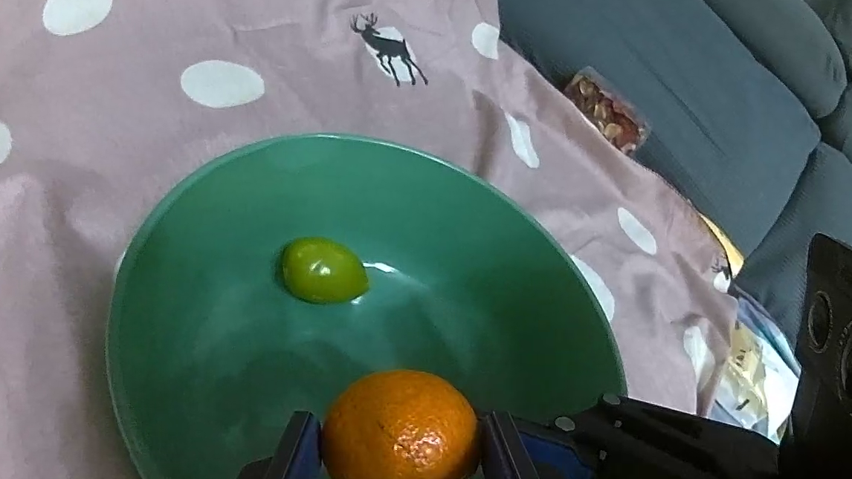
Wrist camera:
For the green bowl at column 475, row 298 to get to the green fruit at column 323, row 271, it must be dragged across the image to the left.
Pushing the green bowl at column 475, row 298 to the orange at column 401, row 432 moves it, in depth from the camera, closer
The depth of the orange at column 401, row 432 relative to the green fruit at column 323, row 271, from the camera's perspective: closer.
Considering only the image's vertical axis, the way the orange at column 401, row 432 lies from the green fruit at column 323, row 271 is down.
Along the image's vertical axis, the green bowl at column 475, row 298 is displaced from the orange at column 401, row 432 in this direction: up.
